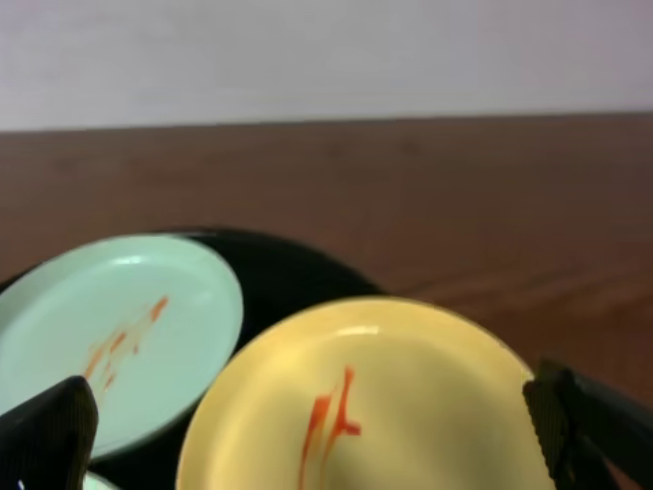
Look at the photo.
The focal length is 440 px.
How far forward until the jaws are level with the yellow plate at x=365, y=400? approx. 12.7 centimetres
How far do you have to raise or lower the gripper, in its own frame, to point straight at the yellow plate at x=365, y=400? 12.2 centimetres down
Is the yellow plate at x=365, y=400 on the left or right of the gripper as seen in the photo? right
